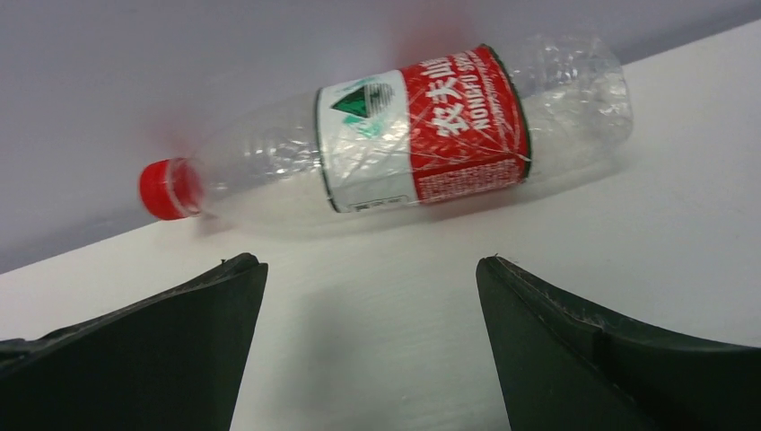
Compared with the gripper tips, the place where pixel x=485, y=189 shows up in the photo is higher.
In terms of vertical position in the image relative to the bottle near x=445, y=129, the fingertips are further down.
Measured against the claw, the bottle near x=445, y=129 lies right.
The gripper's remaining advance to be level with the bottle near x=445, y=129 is 0.041 meters.
